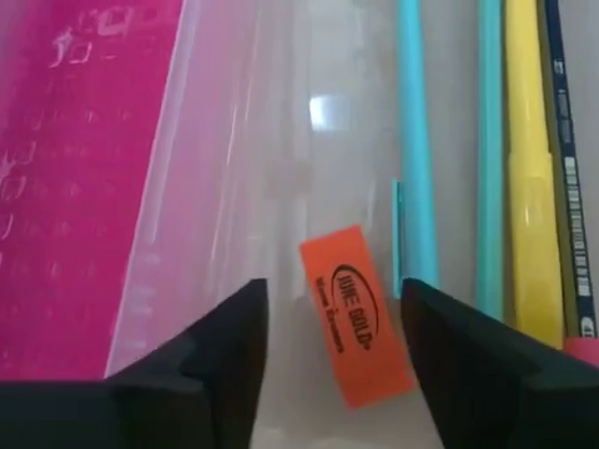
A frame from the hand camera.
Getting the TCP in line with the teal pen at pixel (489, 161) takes 46 mm to the right and 33 mm up.
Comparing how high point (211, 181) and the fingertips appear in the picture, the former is higher.
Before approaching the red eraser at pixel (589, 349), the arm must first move 60 mm to the right and 6 mm down.
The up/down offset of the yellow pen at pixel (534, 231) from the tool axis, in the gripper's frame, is 18 mm up.
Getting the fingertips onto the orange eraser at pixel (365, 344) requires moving 8 mm to the right, 13 mm down and 3 mm back.
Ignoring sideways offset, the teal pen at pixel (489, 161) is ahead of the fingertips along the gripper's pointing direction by 23 mm.
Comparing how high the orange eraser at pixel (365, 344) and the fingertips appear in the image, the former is lower.
